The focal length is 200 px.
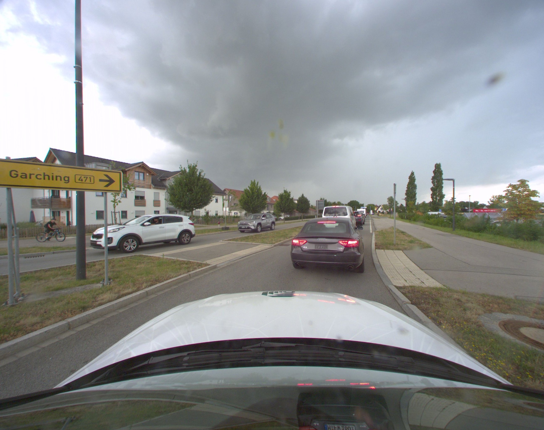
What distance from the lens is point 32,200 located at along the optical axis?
29.3 m

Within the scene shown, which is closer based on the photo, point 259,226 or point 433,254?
point 433,254

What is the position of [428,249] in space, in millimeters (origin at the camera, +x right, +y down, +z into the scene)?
(5654, 1315, 7559)

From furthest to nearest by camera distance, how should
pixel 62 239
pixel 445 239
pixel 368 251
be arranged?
1. pixel 62 239
2. pixel 445 239
3. pixel 368 251

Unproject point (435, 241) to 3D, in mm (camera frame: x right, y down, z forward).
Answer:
(7645, 1318, 9750)

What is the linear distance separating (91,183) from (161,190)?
32740 mm

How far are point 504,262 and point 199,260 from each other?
8.88 meters

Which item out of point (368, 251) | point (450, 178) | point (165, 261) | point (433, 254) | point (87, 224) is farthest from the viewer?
point (87, 224)

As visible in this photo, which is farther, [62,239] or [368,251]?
[62,239]

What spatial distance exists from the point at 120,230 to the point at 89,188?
5.23 meters

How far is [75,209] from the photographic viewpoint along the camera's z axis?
24.2 m

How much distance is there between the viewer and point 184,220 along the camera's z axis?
1106cm

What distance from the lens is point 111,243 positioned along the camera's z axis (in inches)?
319

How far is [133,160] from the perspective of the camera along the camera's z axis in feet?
14.1

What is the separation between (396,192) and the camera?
869 centimetres

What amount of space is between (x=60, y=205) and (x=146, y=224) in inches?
960

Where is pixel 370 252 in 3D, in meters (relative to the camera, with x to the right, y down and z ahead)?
(3.48, 1.41, 7.45)

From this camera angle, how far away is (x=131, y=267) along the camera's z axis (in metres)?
5.82

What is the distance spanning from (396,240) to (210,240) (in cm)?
1036

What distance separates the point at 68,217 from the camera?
25551mm

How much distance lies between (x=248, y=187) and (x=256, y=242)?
22.0 metres

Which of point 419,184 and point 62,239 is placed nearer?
point 62,239

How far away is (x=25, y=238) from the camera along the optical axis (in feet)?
49.1
